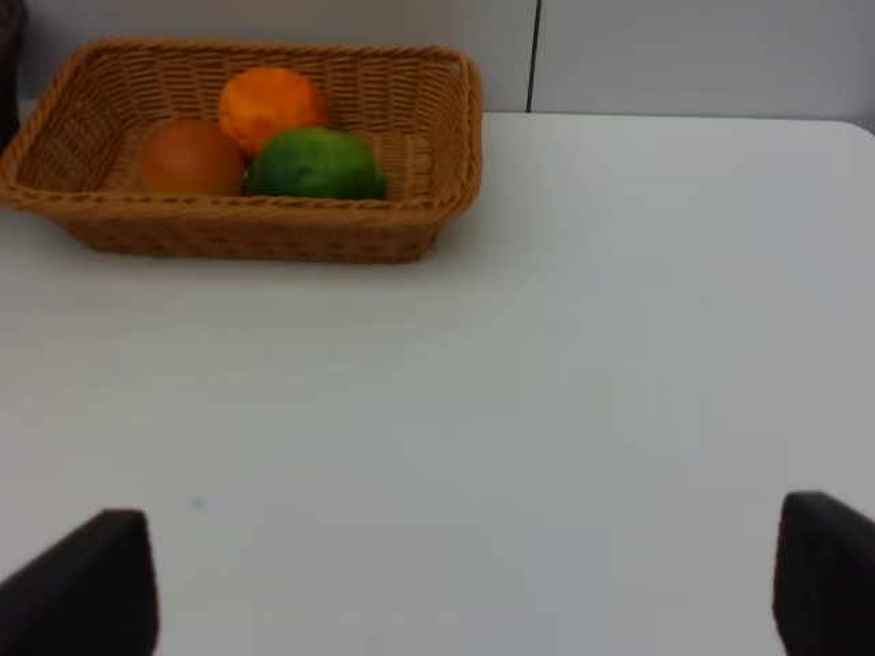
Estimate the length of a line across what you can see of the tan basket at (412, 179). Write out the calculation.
Actual span ≈ 29.3 cm
Opposite edges: (12, 142), (482, 158)
Span in pixels = √((482 - 12)² + (158 - 142)²) = 470 px
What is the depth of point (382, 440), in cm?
46.1
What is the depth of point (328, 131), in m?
0.537
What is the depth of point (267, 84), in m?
0.575
